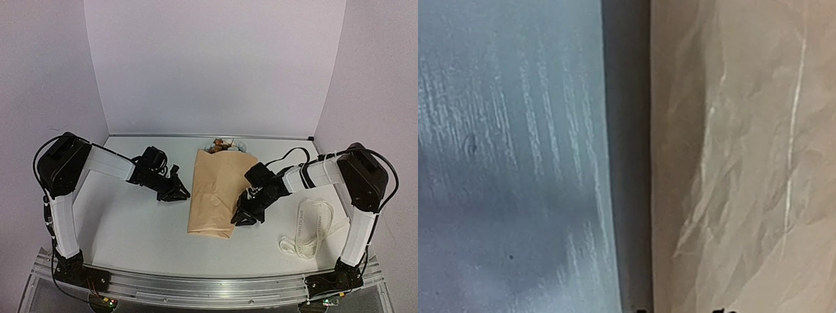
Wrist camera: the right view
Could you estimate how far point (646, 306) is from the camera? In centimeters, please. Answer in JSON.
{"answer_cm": 13.9}
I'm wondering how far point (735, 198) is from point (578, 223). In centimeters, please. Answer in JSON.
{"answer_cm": 5.8}
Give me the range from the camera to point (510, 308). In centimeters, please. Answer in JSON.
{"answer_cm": 10.4}
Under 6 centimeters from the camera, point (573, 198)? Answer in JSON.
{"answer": false}
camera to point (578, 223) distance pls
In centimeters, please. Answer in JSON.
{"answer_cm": 11.1}
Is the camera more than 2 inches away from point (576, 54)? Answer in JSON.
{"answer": true}
